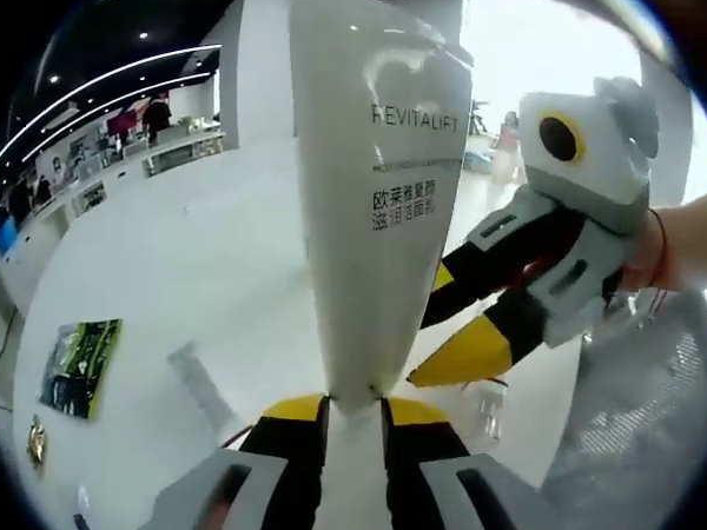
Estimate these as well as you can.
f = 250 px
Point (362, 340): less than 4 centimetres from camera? No
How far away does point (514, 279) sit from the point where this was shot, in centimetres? 13.0 centimetres, roughly.
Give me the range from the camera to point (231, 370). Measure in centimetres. Estimated at 15.7 centimetres.
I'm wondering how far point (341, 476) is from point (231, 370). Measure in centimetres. Best guess: 10.8 centimetres.
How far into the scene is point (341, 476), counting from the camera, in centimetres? I'd estimate 10.6 centimetres.
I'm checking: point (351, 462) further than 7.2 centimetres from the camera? Yes
